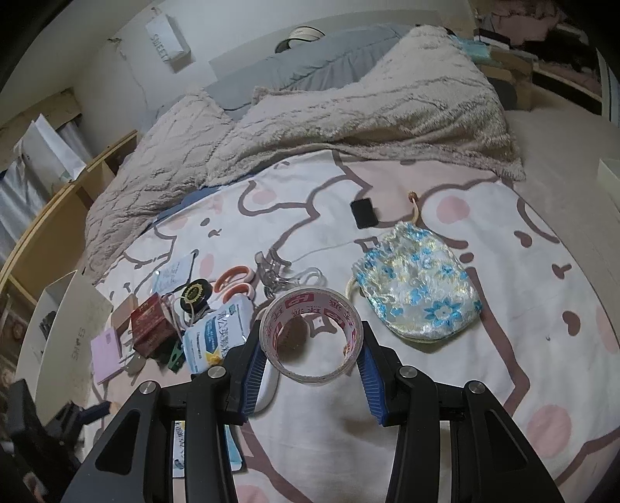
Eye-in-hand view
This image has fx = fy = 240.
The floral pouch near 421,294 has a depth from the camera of 176 mm.
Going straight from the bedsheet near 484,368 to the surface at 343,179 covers 297 mm.
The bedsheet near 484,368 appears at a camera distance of 124 mm.
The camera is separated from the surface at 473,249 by 186 mm.
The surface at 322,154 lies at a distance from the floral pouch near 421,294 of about 289 mm.
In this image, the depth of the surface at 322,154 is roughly 366 mm.
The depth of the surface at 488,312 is 147 mm.
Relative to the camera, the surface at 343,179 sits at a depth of 332 mm.
